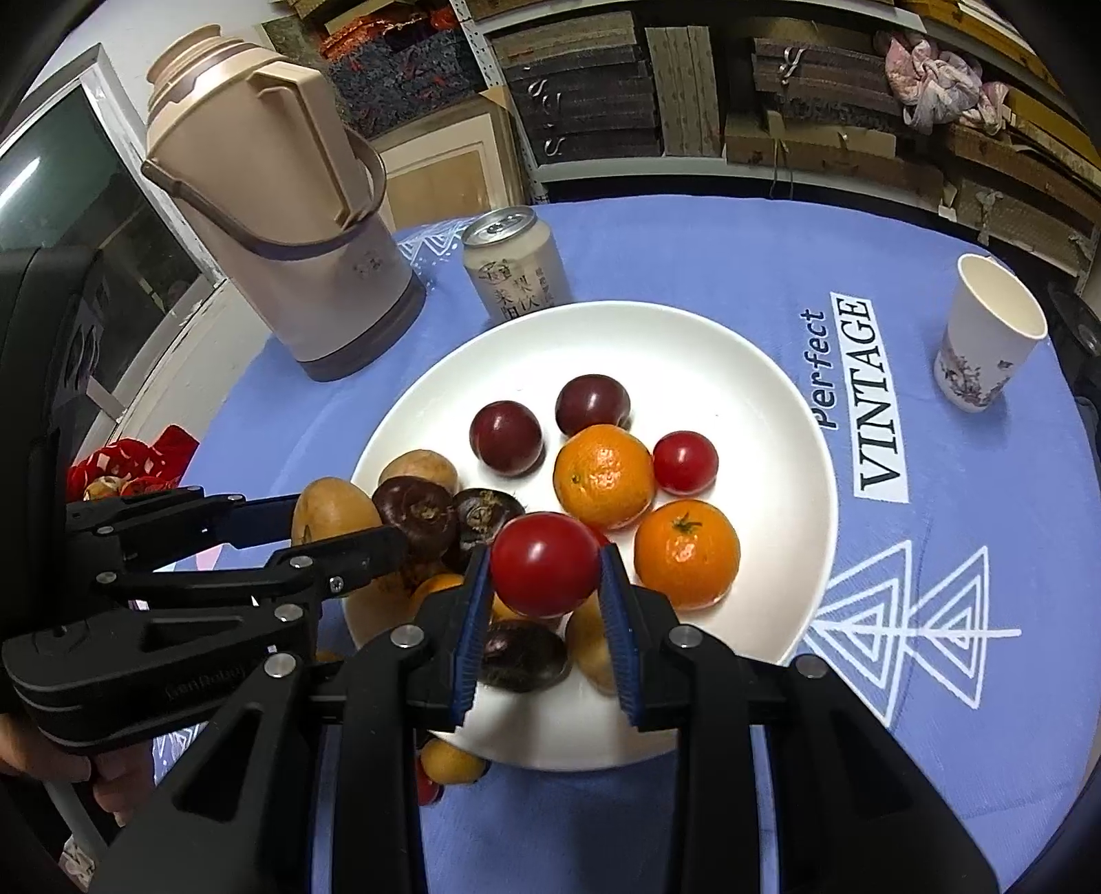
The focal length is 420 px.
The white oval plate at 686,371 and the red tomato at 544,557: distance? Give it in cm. approx. 17 centimeters
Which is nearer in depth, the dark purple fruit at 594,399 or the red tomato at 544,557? the red tomato
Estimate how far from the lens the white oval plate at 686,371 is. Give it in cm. approx. 23 centimeters
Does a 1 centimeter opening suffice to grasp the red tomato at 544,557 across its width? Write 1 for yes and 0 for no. 0
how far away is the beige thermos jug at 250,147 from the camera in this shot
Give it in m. approx. 0.19 meters
